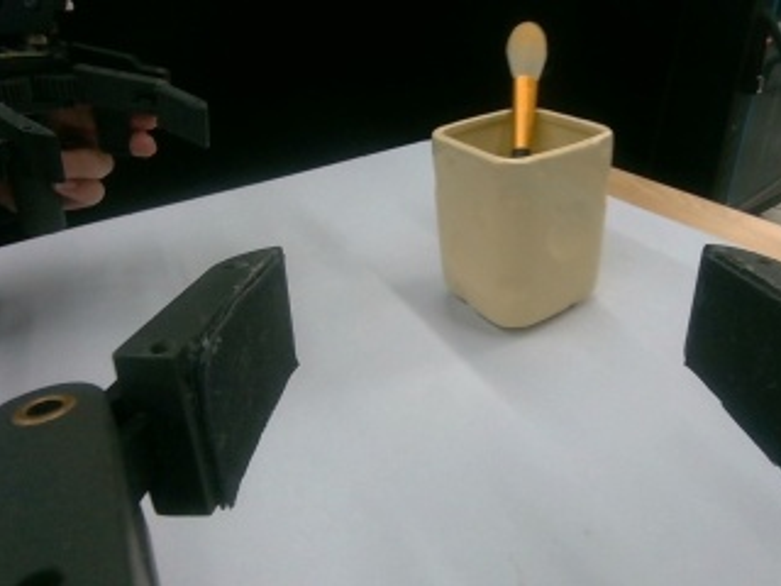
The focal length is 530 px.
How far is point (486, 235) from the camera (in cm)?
29.3
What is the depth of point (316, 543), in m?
0.217
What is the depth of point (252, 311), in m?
0.084
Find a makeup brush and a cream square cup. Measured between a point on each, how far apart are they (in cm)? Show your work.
Makeup brush: at (528, 42), depth ≈ 33.3 cm
Cream square cup: at (521, 206), depth ≈ 27.5 cm
Gap across the image ≈ 11.3 cm
Depth gap = 33.3 - 27.5 = 5.8 cm
Distance = √(gap across the image² + depth gap²) = √(11.3² + 5.8²) = 12.7 cm
